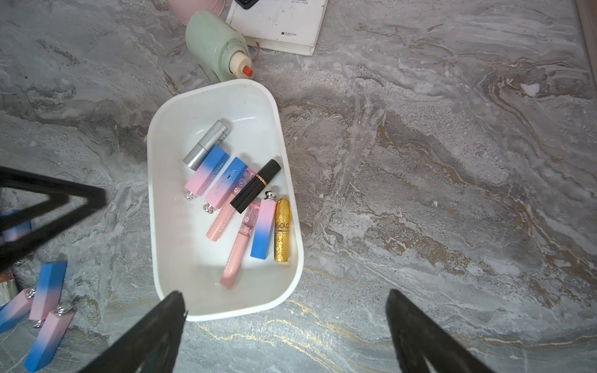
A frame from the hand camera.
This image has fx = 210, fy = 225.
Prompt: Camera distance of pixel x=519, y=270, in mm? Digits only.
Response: 245

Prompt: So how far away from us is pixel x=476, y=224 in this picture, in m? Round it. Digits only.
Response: 0.26

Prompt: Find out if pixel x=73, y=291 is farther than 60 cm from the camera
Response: no

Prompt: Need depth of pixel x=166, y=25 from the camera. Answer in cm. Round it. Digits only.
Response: 38

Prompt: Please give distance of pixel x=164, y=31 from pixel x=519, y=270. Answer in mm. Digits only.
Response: 618

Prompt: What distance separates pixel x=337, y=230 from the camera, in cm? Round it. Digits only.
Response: 28

